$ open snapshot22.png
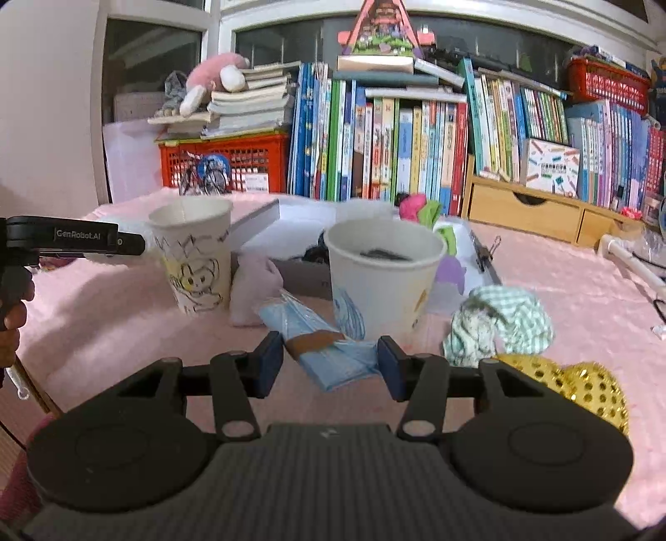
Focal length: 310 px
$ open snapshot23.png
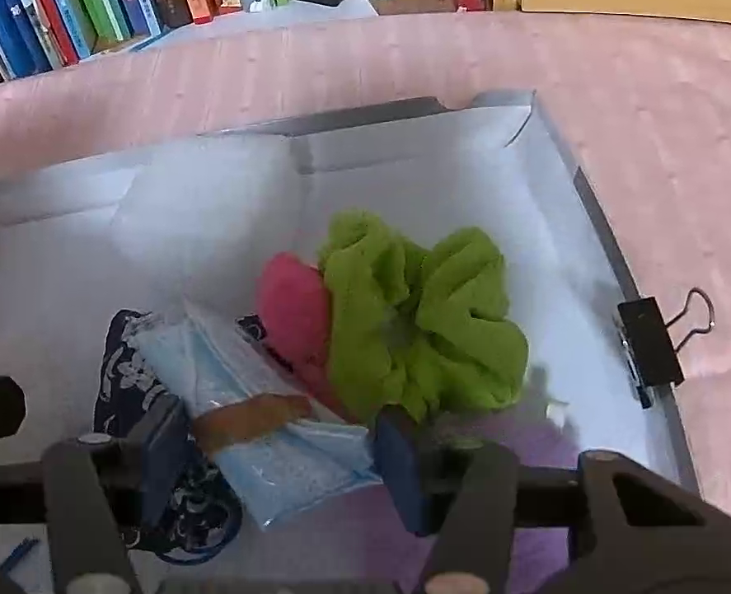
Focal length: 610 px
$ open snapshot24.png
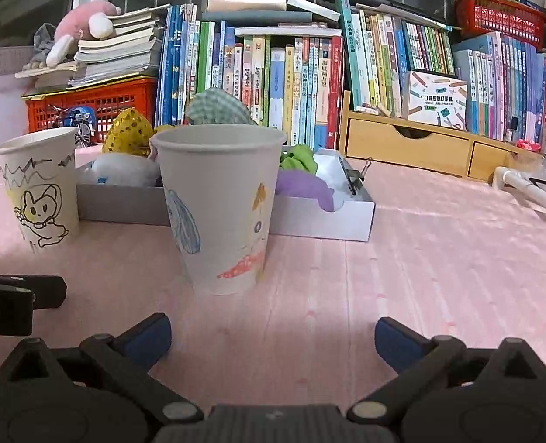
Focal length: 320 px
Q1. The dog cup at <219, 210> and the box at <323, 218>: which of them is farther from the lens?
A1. the box

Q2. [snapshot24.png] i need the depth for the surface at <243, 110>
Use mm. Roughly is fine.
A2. roughly 286 mm

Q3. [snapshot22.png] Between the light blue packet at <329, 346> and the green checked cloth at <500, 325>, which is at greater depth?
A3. the green checked cloth

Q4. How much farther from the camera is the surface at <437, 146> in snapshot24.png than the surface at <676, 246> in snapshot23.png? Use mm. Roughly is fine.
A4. 277 mm

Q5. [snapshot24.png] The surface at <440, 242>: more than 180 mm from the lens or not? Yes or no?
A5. yes

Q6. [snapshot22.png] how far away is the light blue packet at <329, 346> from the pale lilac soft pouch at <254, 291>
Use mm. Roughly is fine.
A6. roughly 117 mm

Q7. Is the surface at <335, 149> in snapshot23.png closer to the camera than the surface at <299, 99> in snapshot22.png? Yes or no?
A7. yes

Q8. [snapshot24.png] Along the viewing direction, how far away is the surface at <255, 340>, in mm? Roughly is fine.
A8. roughly 154 mm

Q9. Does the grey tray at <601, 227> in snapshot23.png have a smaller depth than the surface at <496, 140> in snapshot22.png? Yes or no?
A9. yes

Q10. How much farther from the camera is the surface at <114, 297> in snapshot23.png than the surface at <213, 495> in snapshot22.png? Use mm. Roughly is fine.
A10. 216 mm

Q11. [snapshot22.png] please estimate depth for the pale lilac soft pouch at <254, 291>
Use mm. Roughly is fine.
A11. roughly 236 mm

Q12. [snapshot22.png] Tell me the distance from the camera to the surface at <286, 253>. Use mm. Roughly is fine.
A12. roughly 371 mm

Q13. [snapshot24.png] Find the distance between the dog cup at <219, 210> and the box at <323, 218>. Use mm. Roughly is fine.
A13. roughly 113 mm

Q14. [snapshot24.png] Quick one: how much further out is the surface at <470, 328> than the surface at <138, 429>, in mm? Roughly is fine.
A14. roughly 115 mm

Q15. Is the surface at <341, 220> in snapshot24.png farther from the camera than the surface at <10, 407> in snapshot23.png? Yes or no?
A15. yes

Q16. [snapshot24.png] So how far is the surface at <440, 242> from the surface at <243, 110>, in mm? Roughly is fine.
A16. roughly 217 mm

